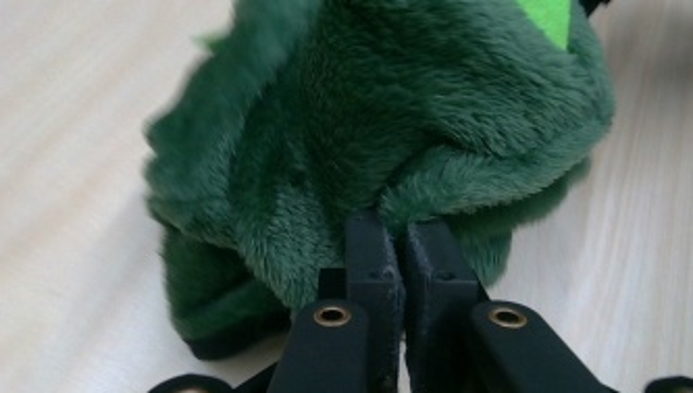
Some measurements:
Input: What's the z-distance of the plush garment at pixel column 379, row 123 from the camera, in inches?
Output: 3.8 in.
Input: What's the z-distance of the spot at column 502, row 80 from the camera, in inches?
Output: 3.5 in.
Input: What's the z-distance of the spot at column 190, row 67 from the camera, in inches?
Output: 8.6 in.
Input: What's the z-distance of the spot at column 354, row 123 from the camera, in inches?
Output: 3.9 in.
